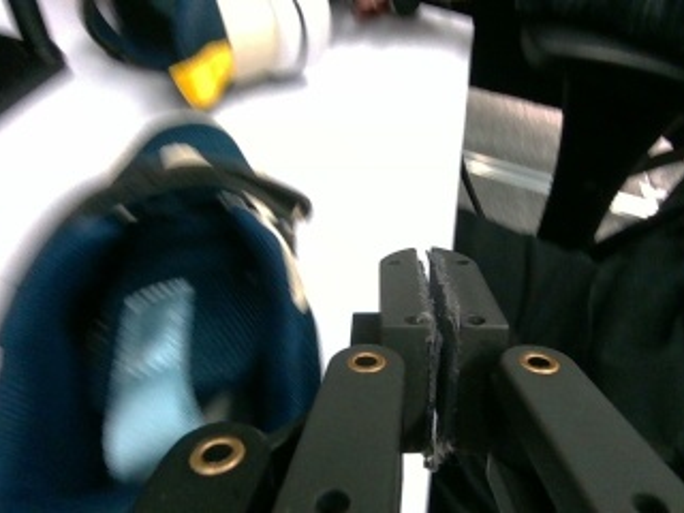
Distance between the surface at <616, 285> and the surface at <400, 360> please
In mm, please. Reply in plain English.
The distance separating the surface at <616, 285> and the surface at <400, 360> is roughly 273 millimetres.
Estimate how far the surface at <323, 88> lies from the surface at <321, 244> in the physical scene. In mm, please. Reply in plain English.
The distance of the surface at <321, 244> from the surface at <323, 88> is about 141 millimetres.
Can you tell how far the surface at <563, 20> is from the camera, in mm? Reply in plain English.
The distance between the camera and the surface at <563, 20> comes out to 355 millimetres.
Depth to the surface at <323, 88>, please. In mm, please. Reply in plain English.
The distance from the camera to the surface at <323, 88> is 324 millimetres.
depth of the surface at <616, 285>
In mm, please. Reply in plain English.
The surface at <616, 285> sits 286 millimetres from the camera.
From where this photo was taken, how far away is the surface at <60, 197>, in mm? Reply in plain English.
The distance between the lens and the surface at <60, 197> is 234 millimetres.
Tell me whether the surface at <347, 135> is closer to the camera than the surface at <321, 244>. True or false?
false
